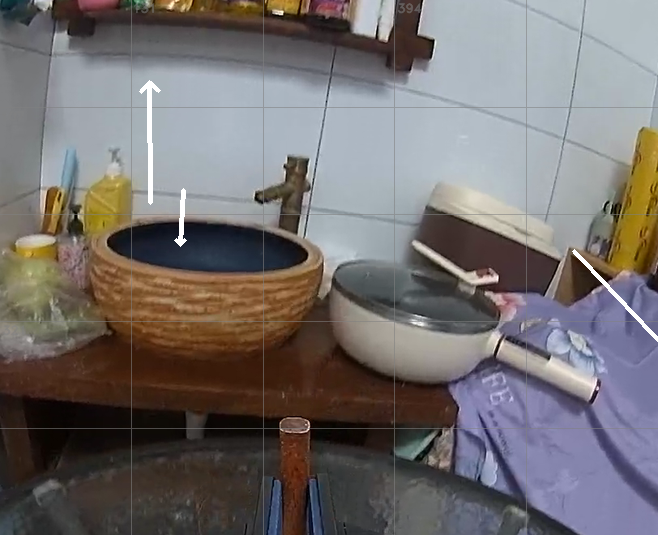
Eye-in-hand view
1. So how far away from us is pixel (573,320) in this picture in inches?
36.6 inches
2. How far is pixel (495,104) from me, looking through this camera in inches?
42.5 inches
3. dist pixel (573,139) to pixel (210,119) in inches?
34.1 inches
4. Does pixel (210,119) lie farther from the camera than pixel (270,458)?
yes
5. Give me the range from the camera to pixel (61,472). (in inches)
16.8 inches
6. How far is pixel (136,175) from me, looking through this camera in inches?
38.9 inches
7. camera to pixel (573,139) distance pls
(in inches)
44.6 inches
